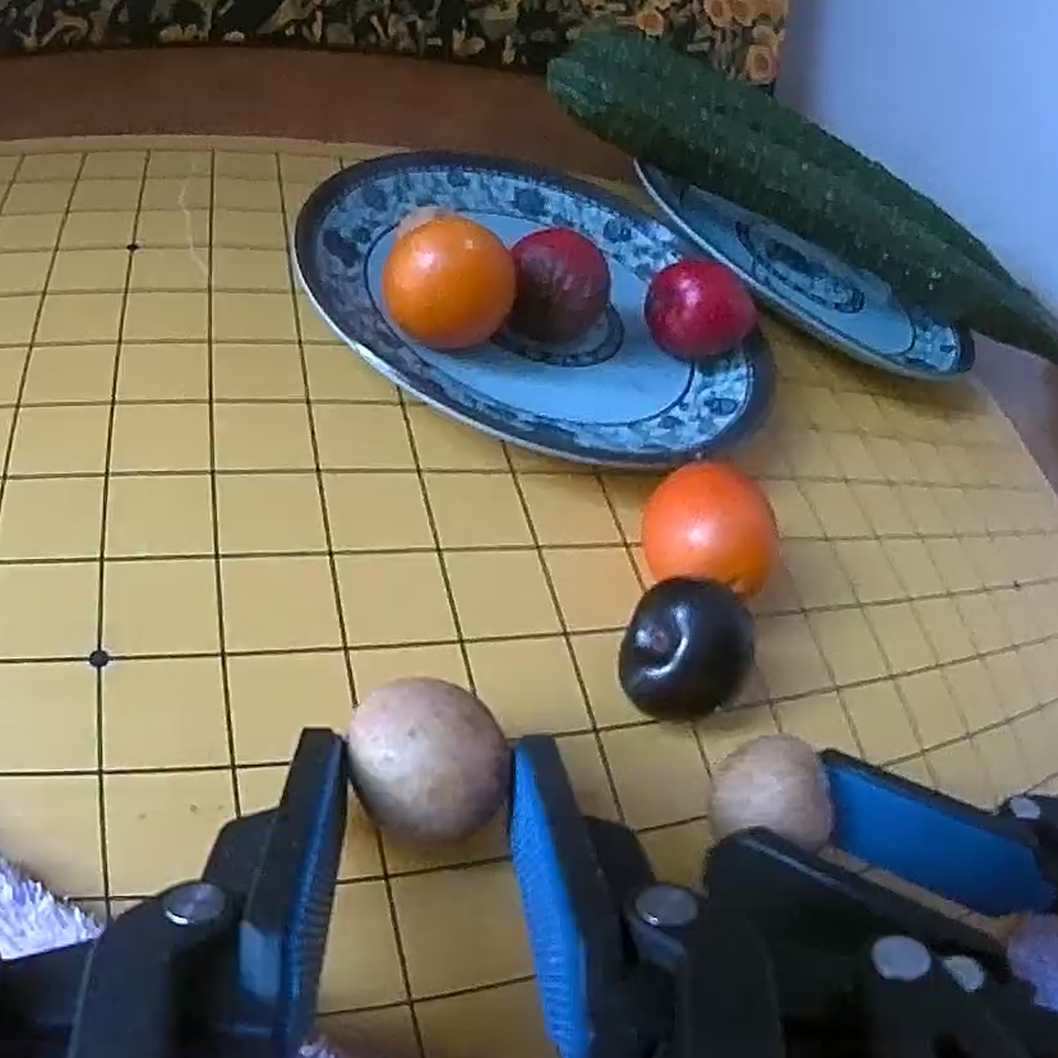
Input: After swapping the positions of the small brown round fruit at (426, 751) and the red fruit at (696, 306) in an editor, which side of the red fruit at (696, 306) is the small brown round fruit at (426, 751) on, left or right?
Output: Right
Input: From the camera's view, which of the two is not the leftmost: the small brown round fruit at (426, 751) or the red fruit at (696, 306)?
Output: The red fruit
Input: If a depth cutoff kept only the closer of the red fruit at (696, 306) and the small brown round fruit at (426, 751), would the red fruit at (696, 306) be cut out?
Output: Yes
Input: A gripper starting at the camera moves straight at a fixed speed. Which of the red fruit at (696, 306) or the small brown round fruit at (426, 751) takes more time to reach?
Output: The red fruit
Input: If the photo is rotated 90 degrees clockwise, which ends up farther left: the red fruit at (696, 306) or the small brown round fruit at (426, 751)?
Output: The small brown round fruit
